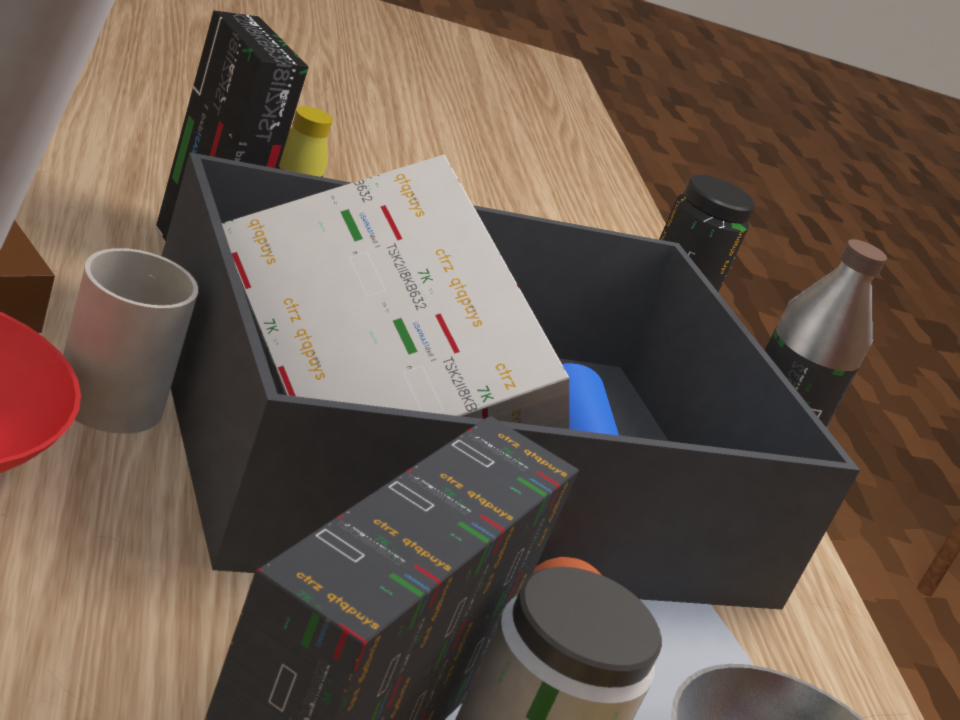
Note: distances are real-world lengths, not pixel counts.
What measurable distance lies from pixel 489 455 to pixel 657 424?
0.444 metres

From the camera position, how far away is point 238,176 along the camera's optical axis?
106.7 cm

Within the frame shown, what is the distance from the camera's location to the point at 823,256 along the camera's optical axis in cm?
382.3

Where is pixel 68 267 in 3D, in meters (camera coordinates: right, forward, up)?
(-0.299, 1.107, 0.067)

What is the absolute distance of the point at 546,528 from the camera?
2.633ft

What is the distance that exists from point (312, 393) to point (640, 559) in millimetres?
237

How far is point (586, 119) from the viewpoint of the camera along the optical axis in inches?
71.06

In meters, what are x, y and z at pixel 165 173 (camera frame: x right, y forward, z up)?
(-0.267, 1.295, 0.158)

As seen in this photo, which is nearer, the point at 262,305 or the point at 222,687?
the point at 222,687

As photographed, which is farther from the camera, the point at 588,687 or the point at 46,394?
the point at 46,394

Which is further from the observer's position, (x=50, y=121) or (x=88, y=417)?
(x=88, y=417)

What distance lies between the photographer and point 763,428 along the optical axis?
1.075m

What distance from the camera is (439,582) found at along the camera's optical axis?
674 millimetres

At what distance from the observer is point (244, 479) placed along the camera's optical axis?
2.767ft

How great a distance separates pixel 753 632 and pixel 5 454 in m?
0.488

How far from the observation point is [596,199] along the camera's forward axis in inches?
62.59

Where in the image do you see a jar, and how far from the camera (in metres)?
(566, 652), 0.731 metres

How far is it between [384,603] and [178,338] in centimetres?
34.9
